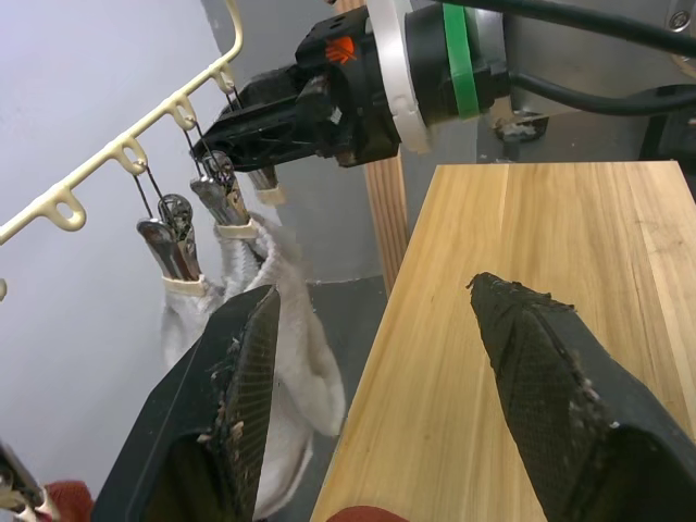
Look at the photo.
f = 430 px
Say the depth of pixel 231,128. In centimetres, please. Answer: about 18.0 cm
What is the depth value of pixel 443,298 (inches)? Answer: about 16.6 in
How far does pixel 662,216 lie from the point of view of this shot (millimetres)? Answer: about 438 mm
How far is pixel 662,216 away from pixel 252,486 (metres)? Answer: about 0.508 m
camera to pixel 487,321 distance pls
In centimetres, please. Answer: about 9.5 cm
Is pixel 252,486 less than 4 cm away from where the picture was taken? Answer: no
